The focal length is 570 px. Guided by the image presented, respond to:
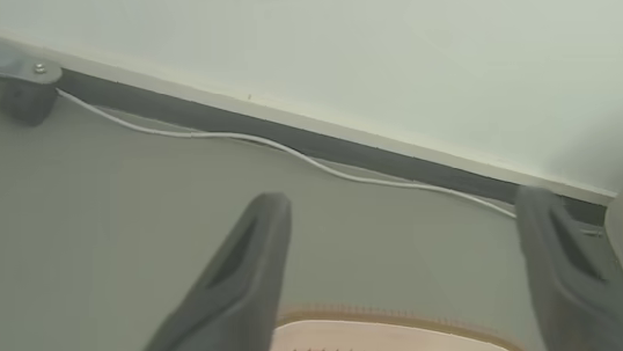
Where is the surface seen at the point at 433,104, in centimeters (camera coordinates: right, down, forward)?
(17.0, -9.7, 77.4)

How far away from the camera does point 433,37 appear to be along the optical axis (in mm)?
694

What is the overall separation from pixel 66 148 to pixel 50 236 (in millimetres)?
132

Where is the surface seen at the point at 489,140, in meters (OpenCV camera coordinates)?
(0.264, -0.049, 0.815)

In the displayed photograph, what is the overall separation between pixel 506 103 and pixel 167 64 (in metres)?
0.46

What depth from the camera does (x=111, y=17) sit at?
0.72m

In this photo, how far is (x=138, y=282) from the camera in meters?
0.64

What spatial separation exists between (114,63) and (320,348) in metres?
0.47

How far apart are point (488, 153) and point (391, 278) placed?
0.852 ft

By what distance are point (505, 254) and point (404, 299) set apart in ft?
0.63

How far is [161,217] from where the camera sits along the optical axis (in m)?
0.70

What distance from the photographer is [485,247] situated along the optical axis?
793 millimetres

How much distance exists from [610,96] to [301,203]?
453mm

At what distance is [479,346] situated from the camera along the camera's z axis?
505 mm

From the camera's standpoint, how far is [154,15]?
71.2cm

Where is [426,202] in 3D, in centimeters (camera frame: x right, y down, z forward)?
(17.0, 4.1, 82.9)

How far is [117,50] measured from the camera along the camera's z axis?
754 mm

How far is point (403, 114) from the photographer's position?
793mm
